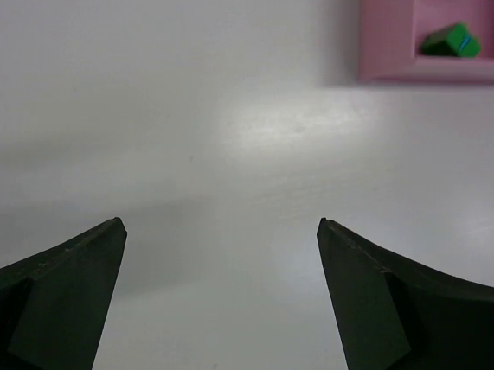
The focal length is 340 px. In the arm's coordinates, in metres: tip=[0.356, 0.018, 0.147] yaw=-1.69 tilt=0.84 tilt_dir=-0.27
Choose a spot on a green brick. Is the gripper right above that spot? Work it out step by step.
Green brick: pixel (452, 41)
Going straight down, the gripper lands at: (199, 200)
Offset right in the image ≈ 0.207 m
Offset up in the image ≈ 0.129 m
Image right, in the arm's axes = (cos(yaw), sin(yaw)) = (cos(-1.69), sin(-1.69)) = (-0.119, -0.993)
Image up, in the arm's axes = (-sin(yaw), cos(yaw)) = (0.993, -0.119)
Move = offset right · image right + offset up · image up = 0.207 · (-0.119, -0.993) + 0.129 · (0.993, -0.119) = (0.103, -0.221) m
New position = tip + move = (0.356, 0.018) + (0.103, -0.221) = (0.459, -0.203) m
Length of the move = √(0.103² + (-0.221)²) = 0.244 m
Lined up (within 0.02 m)? 0.244 ≥ 0.02, so no
